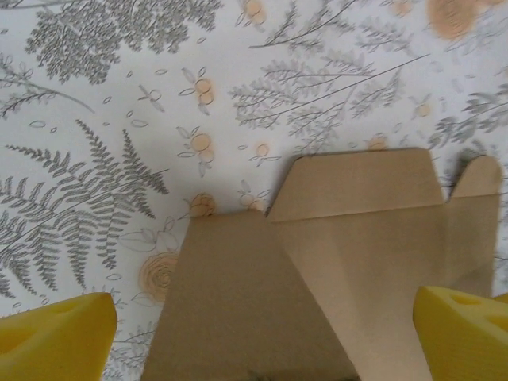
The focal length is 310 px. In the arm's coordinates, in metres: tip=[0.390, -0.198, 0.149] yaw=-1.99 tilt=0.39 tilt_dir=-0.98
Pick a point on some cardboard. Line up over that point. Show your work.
Cardboard: at (366, 226)
Going straight down, the gripper lands at: (262, 304)
Offset right in the picture ~ 0.114 m
Offset up in the picture ~ -0.015 m (measured in the arm's xy plane; from this camera angle, the point appears above the landing spot)
Picture right, in the arm's axes = (cos(yaw), sin(yaw)) = (cos(-1.99), sin(-1.99)) = (-0.407, -0.913)
Picture up, in the arm's axes = (-sin(yaw), cos(yaw)) = (0.913, -0.407)
Move = offset right * picture right + offset up * picture up = 0.114 * (-0.407, -0.913) + (-0.015) * (0.913, -0.407) = (-0.060, -0.098) m
Goal = tip + move = (0.390, -0.198) + (-0.060, -0.098) = (0.330, -0.296) m
Distance to move = sqrt((-0.060)**2 + (-0.098)**2) = 0.115 m
Lined up to begin with (within 0.02 m)? 0.115 >= 0.02, so no
